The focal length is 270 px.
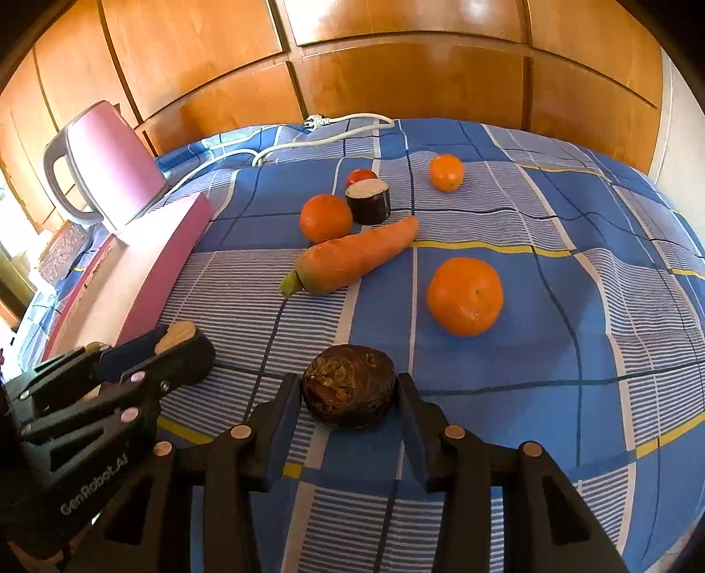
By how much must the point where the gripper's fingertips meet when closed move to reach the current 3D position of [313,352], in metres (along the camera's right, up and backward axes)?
(-0.018, 0.013, -0.012)

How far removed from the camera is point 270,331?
6.12 inches

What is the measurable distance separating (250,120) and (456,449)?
0.543 meters

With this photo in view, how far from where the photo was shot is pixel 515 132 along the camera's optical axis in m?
0.291

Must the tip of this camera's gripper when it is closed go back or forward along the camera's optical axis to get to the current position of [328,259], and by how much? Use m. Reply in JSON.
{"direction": "forward", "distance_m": 0.021}

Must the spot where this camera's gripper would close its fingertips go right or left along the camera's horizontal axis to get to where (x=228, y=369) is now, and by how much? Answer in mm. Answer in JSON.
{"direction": "left", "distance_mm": 68}

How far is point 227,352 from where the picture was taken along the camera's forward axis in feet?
0.492

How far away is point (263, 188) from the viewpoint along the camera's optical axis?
26.9 centimetres

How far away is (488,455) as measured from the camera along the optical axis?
6.2 centimetres

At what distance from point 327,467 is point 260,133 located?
0.488 m

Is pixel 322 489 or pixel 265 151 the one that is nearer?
pixel 322 489

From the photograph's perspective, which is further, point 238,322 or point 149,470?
point 238,322

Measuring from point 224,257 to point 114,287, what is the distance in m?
0.164

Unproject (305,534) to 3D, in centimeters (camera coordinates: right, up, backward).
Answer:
(-1.7, -9.6, -8.4)

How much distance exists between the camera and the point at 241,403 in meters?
0.129

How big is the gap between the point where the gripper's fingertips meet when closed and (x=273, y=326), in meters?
0.058

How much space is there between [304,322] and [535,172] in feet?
0.965

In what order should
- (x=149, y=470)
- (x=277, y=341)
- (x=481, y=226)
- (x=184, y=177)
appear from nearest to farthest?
(x=149, y=470)
(x=277, y=341)
(x=481, y=226)
(x=184, y=177)

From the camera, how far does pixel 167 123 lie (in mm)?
376

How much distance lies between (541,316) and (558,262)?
2.36 inches

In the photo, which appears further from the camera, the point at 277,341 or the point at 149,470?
the point at 277,341

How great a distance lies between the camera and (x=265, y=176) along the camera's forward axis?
0.274 m

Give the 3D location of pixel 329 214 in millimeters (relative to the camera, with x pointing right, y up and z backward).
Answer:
(-12, 64, -179)

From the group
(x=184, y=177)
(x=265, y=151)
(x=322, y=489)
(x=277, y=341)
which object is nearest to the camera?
(x=322, y=489)

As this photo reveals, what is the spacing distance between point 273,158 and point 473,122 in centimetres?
33.1

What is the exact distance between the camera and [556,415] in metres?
0.090

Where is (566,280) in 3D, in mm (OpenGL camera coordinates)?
(146, 18, -135)
